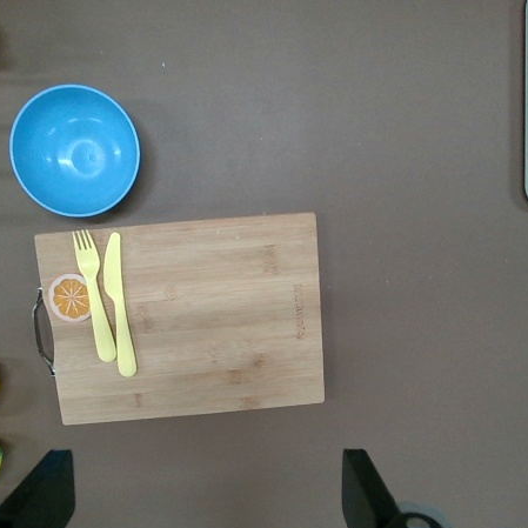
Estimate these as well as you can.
the blue bowl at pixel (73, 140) sideways distance from gripper: Left 17 centimetres
the cutting board at pixel (222, 293) depth estimate: 54 centimetres
end effector lateral offset to the yellow knife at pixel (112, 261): Left 14 centimetres
forward reach from the jaw tips to the yellow knife: 37 centimetres
